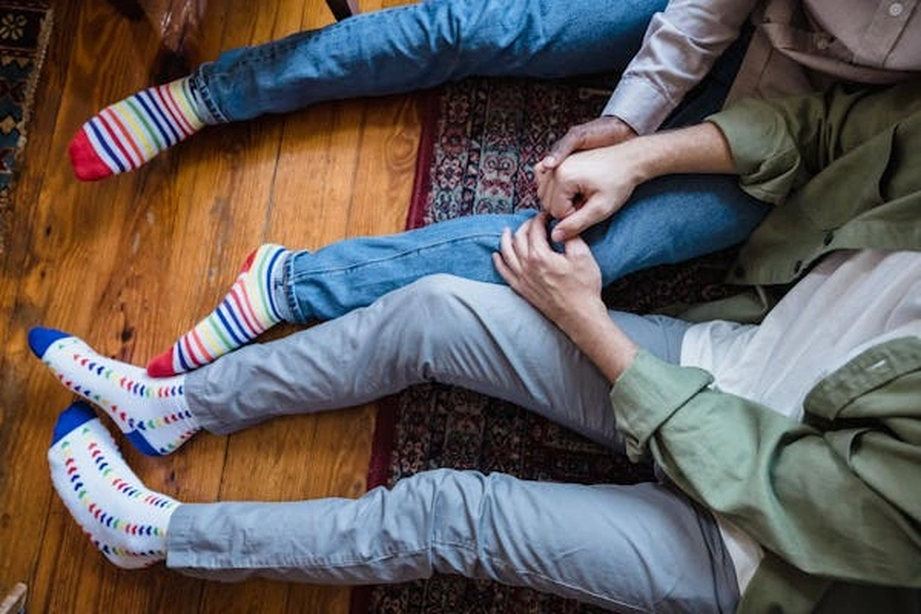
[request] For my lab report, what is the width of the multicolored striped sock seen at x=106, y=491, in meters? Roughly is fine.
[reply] 0.1 m
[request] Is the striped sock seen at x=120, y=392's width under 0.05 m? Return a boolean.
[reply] false
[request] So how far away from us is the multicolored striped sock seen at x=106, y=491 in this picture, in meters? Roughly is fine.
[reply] 1.5 m
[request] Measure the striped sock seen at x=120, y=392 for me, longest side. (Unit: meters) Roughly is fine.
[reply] 0.3 m
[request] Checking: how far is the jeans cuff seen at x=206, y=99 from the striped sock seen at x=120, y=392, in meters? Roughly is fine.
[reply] 0.4 m
